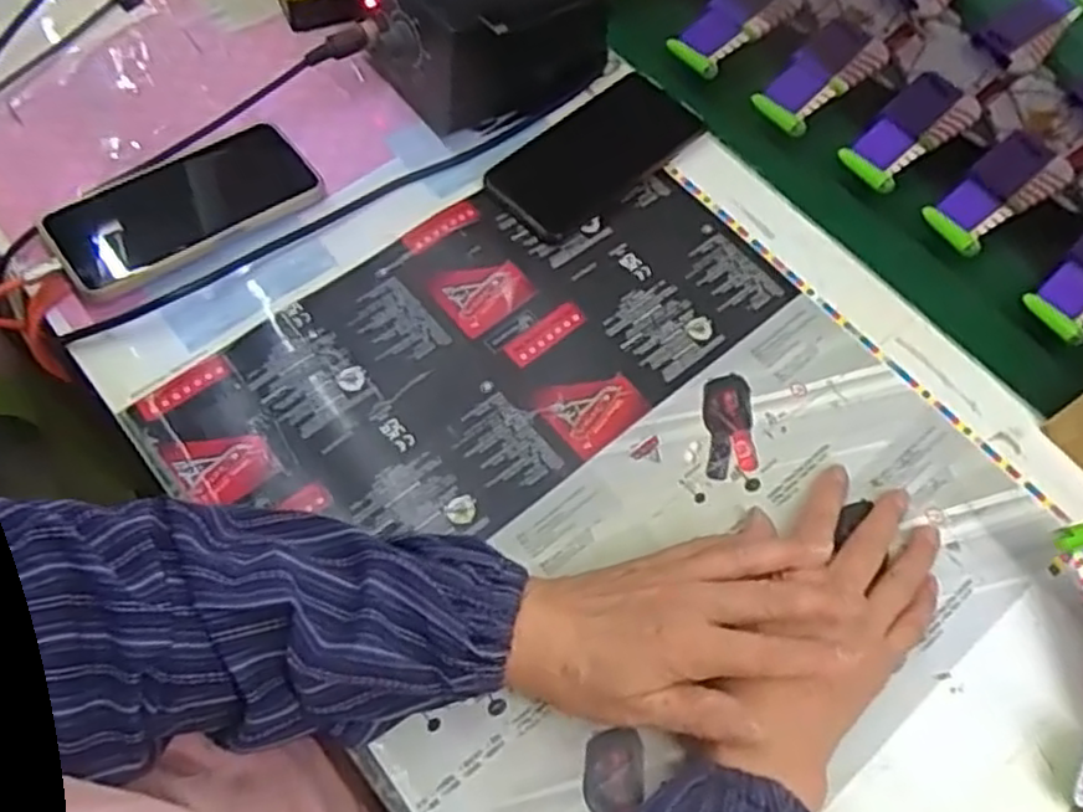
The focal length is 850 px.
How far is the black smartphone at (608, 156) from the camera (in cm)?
59.7
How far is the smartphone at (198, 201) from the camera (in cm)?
55.1
